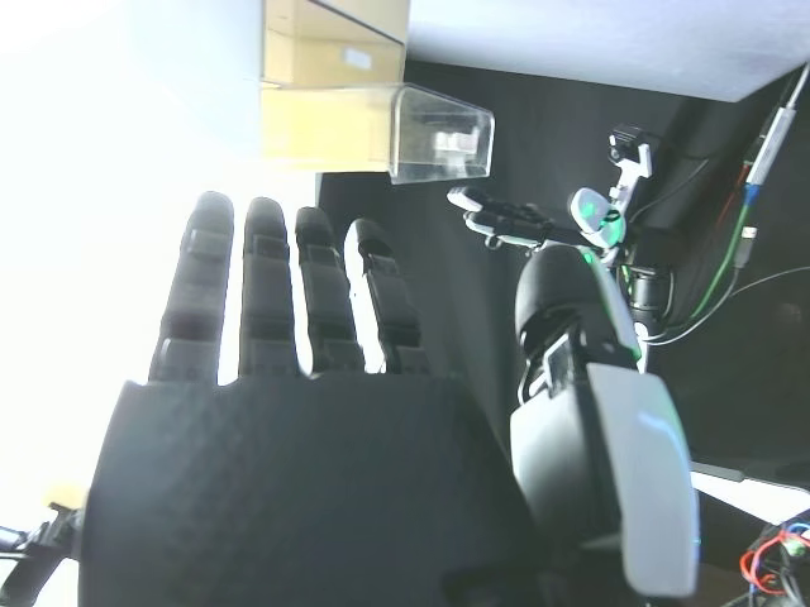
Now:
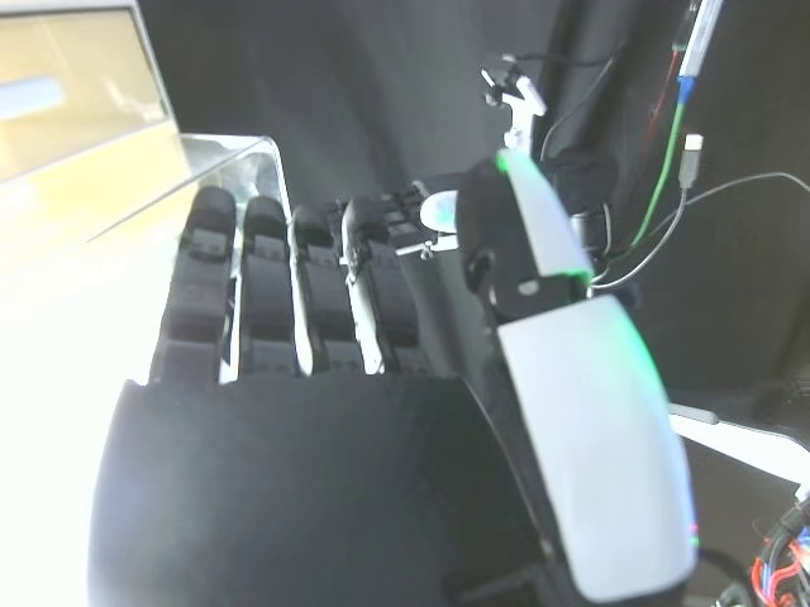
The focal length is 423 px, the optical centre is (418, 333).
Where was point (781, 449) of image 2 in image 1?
[799, 495]
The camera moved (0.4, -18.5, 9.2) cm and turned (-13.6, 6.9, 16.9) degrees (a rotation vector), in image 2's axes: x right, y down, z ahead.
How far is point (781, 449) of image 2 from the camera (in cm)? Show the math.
Match in image 1: (799, 495)
Lens distortion: too large to triangulate
Estimated depth ≈ 44.6 cm
